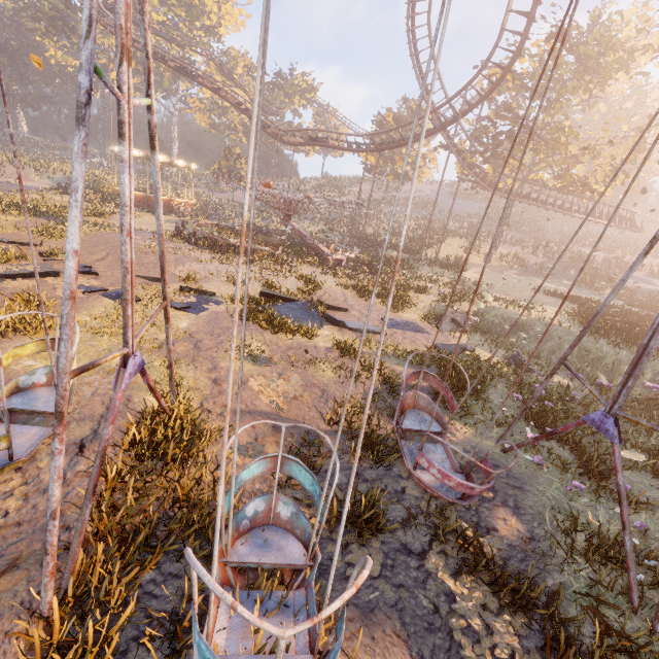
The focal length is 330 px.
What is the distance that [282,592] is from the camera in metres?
3.19

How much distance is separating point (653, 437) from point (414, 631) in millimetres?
7656

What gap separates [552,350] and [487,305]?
3708 mm

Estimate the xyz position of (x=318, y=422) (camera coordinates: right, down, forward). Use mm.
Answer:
(-213, 1833, 6480)

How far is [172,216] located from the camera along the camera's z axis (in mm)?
30828

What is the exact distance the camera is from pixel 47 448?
4527 millimetres

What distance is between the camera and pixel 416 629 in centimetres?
343

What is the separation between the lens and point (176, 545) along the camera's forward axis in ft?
11.0

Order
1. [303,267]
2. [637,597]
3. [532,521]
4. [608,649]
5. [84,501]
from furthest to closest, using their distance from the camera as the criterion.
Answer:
1. [303,267]
2. [532,521]
3. [637,597]
4. [608,649]
5. [84,501]

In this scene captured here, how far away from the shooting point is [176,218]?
29.7m

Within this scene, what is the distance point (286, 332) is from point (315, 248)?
12.8 meters

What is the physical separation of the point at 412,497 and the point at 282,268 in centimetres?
1305

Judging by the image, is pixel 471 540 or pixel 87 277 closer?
pixel 471 540

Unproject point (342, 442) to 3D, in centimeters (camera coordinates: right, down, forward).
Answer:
(23, 203, 593)

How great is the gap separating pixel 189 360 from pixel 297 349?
287 centimetres

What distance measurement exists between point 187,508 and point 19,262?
11995 mm

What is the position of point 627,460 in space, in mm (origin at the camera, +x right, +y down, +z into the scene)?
(6128, 2699, 6773)

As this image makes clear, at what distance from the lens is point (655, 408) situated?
384 inches

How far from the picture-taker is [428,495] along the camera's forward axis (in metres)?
5.06

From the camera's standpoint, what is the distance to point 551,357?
11.8 meters

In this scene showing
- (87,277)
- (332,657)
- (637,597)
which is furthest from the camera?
(87,277)

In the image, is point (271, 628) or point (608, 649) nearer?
point (271, 628)

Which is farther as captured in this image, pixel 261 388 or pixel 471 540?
pixel 261 388
